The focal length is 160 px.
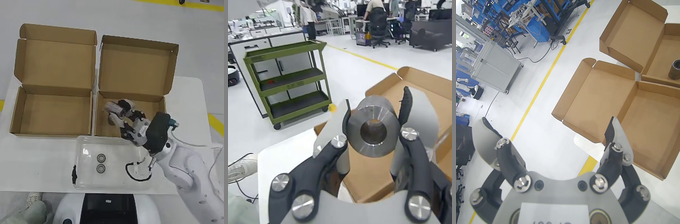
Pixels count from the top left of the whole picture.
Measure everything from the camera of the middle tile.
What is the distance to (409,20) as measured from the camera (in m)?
3.030

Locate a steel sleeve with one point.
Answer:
(356, 130)

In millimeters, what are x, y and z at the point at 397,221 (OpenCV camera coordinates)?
(20, 40, 55)

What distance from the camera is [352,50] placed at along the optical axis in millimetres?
3515

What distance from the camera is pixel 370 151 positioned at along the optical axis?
0.366 feet

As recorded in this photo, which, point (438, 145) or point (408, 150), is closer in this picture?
point (408, 150)

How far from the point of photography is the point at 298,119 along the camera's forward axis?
5.912 ft

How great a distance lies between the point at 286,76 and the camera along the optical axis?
169.6cm

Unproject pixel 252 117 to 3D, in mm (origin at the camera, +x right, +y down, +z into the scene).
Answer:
(-1030, 63, 2013)

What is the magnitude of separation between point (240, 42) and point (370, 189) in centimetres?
171.3

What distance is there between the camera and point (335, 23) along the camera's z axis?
4.949 m

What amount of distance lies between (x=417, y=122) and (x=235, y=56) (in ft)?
6.135

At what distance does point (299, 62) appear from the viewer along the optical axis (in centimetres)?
175.7

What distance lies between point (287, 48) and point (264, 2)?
3.761 feet

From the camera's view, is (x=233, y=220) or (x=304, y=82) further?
(x=304, y=82)

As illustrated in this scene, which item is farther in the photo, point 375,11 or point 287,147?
point 375,11

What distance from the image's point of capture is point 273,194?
0.250ft

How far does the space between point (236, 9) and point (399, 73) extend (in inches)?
22.17
